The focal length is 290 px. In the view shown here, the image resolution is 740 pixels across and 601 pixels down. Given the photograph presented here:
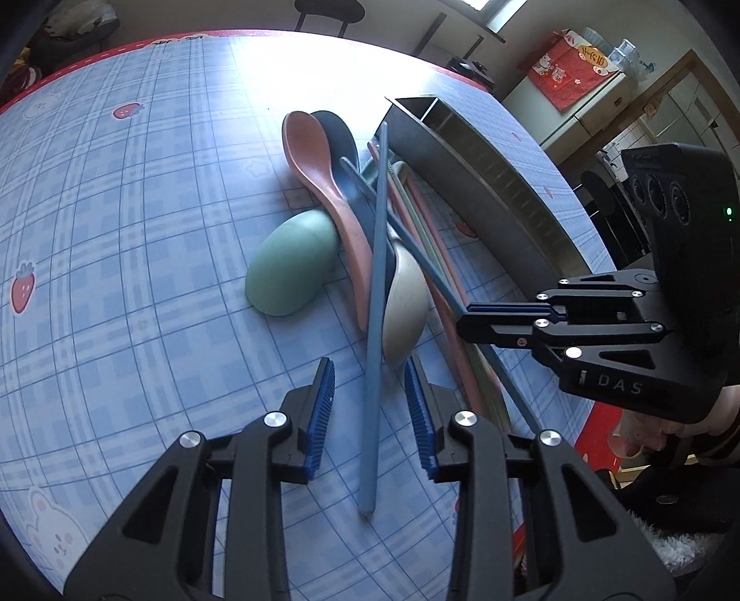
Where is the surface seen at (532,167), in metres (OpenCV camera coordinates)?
(0.275, -0.223, 0.403)

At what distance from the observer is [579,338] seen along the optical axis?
10.2cm

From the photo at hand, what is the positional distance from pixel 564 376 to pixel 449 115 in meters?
0.263

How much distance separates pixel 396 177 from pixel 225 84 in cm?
18.2

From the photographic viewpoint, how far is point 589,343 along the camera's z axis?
0.100m

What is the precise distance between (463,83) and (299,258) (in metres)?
0.619

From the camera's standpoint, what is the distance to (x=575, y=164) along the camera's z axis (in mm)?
1667

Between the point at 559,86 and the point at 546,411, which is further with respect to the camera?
the point at 559,86

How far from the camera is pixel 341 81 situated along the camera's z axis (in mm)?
251

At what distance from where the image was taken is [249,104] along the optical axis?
178 millimetres

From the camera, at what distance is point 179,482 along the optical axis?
4.6 cm

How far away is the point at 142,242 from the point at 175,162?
0.060 m

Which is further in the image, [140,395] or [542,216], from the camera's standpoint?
[542,216]

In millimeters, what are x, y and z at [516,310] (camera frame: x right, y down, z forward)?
(76, 7, 139)

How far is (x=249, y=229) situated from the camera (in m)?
0.140

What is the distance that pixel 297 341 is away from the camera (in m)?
0.129

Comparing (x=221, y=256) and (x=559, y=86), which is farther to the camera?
(x=559, y=86)

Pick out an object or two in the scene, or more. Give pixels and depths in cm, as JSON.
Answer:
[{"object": "blue chopstick", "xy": [376, 301], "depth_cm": 12.8}, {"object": "steel tray", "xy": [490, 194], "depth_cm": 19.1}]
